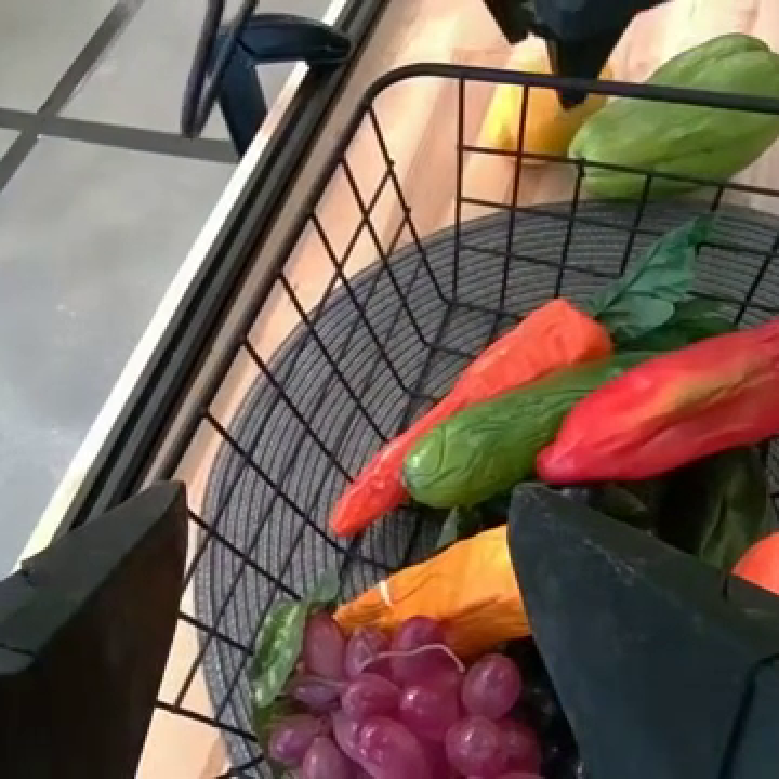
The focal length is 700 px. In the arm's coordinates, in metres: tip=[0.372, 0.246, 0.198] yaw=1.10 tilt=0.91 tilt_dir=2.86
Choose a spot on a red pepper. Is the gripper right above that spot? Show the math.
Red pepper: pixel (706, 390)
Where the gripper would land: (435, 671)
Offset right in the image ≈ 0.104 m
Offset up in the image ≈ 0.088 m
Image right, in the arm's axes = (cos(yaw), sin(yaw)) = (cos(1.10), sin(1.10)) = (0.454, 0.891)
Image up, in the arm's axes = (-sin(yaw), cos(yaw)) = (-0.891, 0.454)
Move = offset right × image right + offset up × image up = 0.104 × (0.454, 0.891) + 0.088 × (-0.891, 0.454) = (-0.031, 0.133) m
Target = tip + move = (0.372, 0.246) + (-0.031, 0.133) = (0.341, 0.379) m
Distance to move = √((-0.031)² + 0.133²) = 0.137 m
Lined up (within 0.02 m)? 0.137 ≥ 0.02, so no
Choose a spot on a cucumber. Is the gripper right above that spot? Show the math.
Cucumber: pixel (522, 433)
Where the gripper would land: (435, 671)
Offset right in the image ≈ 0.041 m
Offset up in the image ≈ 0.081 m
Image right, in the arm's axes = (cos(yaw), sin(yaw)) = (cos(1.10), sin(1.10)) = (0.454, 0.891)
Image up, in the arm's axes = (-sin(yaw), cos(yaw)) = (-0.891, 0.454)
Move = offset right × image right + offset up × image up = 0.041 × (0.454, 0.891) + 0.081 × (-0.891, 0.454) = (-0.054, 0.073) m
Target = tip + move = (0.372, 0.246) + (-0.054, 0.073) = (0.318, 0.319) m
Distance to move = √((-0.054)² + 0.073²) = 0.091 m
Lined up (within 0.02 m)? 0.091 ≥ 0.02, so no
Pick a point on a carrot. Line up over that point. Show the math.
Carrot: pixel (520, 360)
Where the gripper would land: (435, 671)
Offset right in the image ≈ 0.047 m
Offset up in the image ≈ 0.126 m
Image right, in the arm's axes = (cos(yaw), sin(yaw)) = (cos(1.10), sin(1.10)) = (0.454, 0.891)
Image up, in the arm's axes = (-sin(yaw), cos(yaw)) = (-0.891, 0.454)
Move = offset right × image right + offset up × image up = 0.047 × (0.454, 0.891) + 0.126 × (-0.891, 0.454) = (-0.091, 0.099) m
Target = tip + move = (0.372, 0.246) + (-0.091, 0.099) = (0.281, 0.345) m
Distance to move = √((-0.091)² + 0.099²) = 0.134 m
Lined up before moving (within 0.02 m)? 0.134 ≥ 0.02, so no
